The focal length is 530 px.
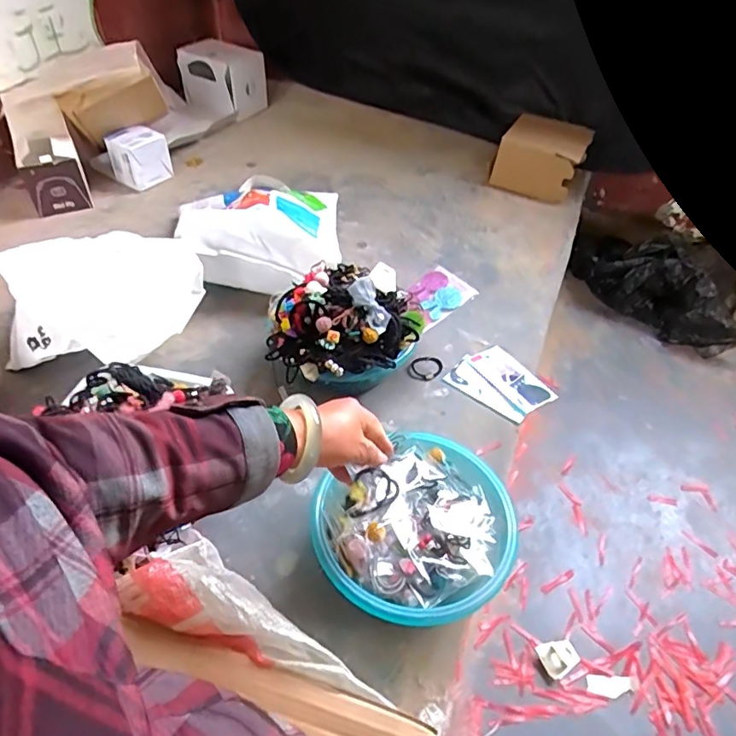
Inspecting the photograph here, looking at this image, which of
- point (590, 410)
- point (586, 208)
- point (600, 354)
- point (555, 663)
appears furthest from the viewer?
point (586, 208)

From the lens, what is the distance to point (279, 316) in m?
0.733

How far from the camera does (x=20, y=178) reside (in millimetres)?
1183

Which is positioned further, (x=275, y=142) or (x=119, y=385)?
(x=275, y=142)

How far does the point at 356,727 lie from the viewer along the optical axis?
1.612ft

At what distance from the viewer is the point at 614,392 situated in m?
1.109

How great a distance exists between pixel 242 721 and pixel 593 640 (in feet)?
1.977

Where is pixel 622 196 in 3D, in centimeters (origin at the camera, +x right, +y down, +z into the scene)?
(73.0, -49.0, 151.9)

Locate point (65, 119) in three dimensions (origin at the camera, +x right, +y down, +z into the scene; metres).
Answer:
(-0.637, -0.522, 1.116)

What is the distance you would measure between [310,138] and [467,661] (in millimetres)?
1221

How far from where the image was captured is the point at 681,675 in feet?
2.420

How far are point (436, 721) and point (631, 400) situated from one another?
0.801 m

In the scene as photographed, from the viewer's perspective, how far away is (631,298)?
1252 mm

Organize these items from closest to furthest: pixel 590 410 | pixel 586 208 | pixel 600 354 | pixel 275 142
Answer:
pixel 590 410, pixel 600 354, pixel 275 142, pixel 586 208

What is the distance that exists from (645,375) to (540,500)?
43.8 cm

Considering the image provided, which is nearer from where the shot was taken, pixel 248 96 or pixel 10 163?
pixel 10 163

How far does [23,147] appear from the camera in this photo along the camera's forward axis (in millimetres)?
1073

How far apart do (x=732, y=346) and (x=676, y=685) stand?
766mm

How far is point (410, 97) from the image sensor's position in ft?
5.172

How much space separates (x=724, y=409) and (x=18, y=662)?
1244 millimetres

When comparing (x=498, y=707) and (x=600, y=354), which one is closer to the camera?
(x=498, y=707)

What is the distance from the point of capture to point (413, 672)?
550mm

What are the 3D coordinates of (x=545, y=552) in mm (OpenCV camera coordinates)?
(284, 295, 850)
